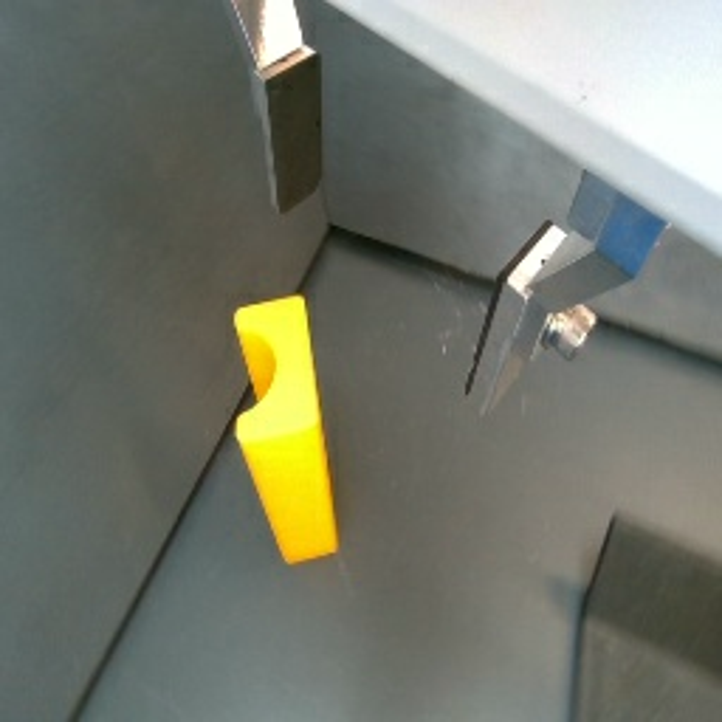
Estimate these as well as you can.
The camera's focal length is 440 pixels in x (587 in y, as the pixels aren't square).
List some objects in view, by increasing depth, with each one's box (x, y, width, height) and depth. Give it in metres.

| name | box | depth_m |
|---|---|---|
| yellow plastic block | [234, 296, 104, 268] | 0.156 |
| dark gray block | [578, 519, 144, 203] | 0.200 |

